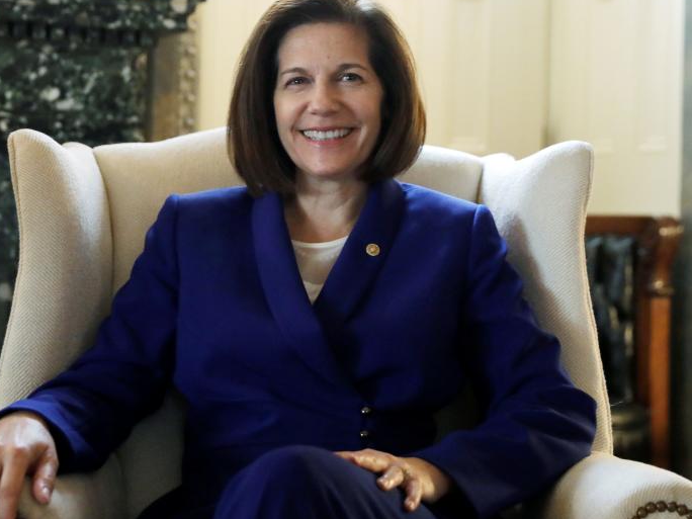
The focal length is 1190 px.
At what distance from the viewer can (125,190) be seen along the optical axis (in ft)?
6.23

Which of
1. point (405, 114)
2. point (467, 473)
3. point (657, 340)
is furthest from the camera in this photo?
point (657, 340)

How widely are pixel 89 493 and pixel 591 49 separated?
245 cm

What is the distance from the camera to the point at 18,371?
1.65m

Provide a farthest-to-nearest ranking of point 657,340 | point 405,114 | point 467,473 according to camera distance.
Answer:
point 657,340 > point 405,114 > point 467,473

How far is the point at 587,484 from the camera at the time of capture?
4.83ft

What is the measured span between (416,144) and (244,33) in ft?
5.08

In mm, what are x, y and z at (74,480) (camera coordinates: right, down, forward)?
(-342, 277, 1505)

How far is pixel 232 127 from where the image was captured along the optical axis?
5.95 ft

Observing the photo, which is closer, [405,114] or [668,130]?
[405,114]

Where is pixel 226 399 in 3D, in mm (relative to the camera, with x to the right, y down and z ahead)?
(-164, 191, 1634)

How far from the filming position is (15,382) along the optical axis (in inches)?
64.7

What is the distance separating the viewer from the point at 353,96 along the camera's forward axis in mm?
1734

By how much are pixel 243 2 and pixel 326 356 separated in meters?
1.88

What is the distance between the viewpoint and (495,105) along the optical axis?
3.65 metres

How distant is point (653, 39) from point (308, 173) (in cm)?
184

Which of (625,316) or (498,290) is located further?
(625,316)

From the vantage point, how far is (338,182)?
1.79 meters

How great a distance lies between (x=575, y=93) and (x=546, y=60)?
18 centimetres

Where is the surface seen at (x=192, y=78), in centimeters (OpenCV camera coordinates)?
(-38, -45, 298)

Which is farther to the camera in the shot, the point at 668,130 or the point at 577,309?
the point at 668,130

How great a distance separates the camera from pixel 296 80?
1754 mm

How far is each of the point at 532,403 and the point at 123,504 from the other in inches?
23.4
